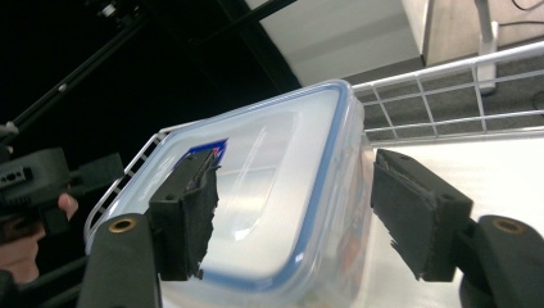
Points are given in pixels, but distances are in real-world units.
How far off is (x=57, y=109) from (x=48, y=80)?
4.06 inches

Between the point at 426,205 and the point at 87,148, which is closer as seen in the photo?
the point at 426,205

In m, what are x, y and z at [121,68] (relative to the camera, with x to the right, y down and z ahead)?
(-0.583, -0.330, 1.075)

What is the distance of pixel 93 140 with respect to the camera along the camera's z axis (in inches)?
40.55

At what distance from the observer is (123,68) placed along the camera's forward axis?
1.08 m

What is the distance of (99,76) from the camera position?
1.03m

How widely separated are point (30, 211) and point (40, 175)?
9.6 centimetres

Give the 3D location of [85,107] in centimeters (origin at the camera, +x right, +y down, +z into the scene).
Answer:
(-67.8, -16.9, 100.8)

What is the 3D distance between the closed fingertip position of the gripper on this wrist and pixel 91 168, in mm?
227

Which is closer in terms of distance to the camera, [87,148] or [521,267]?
[521,267]

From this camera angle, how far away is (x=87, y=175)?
0.26 m

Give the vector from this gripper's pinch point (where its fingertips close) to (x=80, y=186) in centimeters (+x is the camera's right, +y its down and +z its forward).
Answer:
(-18.6, 2.4, 14.4)

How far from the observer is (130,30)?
1077 mm

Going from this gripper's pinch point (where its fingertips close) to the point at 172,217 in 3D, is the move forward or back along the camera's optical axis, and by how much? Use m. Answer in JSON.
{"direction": "back", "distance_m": 0.040}

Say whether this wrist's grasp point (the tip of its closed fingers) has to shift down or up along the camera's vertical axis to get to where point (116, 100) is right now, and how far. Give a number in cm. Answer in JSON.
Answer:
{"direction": "up", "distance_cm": 21.1}

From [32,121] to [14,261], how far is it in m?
0.90

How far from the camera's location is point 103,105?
1.04m

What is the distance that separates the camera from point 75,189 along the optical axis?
256mm

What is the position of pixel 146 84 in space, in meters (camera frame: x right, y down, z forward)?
(-0.511, -0.285, 1.139)

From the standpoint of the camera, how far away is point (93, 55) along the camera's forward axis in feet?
3.35

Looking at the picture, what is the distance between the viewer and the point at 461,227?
0.224ft

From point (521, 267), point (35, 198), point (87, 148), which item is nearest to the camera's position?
point (521, 267)

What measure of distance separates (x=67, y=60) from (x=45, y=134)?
0.882 ft

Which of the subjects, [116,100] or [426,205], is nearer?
[426,205]

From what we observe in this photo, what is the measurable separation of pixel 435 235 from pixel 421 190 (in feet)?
0.04

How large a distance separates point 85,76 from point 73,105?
114 mm

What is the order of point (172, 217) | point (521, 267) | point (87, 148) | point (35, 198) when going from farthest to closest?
point (87, 148)
point (35, 198)
point (172, 217)
point (521, 267)
